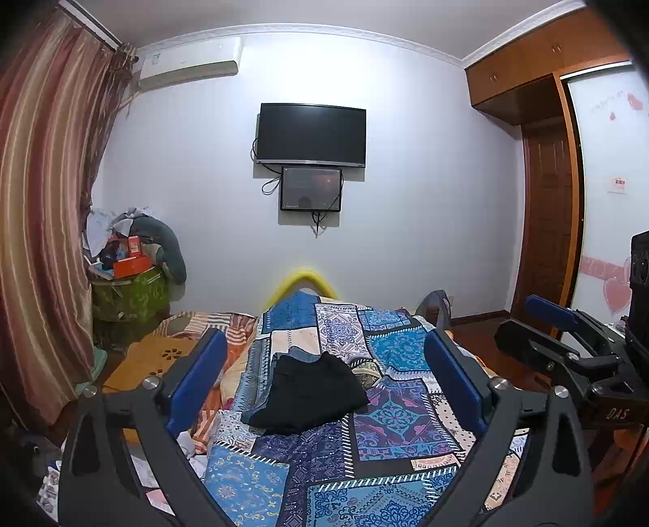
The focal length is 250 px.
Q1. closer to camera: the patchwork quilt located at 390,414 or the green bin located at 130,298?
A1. The patchwork quilt.

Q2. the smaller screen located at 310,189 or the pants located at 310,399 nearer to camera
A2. The pants.

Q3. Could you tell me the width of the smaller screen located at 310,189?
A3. 15.1 in.

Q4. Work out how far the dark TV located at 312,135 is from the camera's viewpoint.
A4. 57.9 in.

